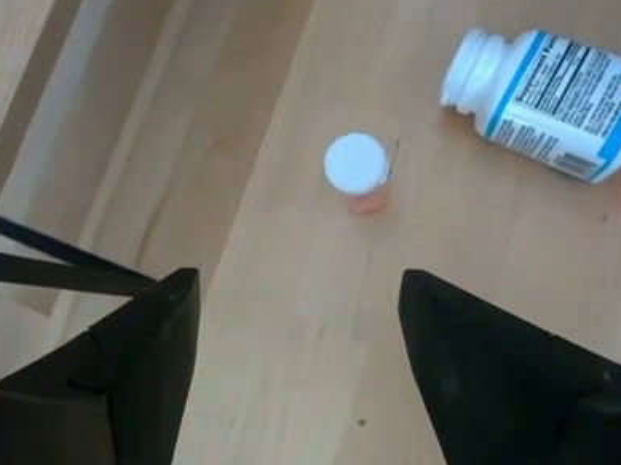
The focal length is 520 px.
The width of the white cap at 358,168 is 0.027 meters.
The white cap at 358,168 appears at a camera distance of 0.219 meters.
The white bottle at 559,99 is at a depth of 0.222 meters.
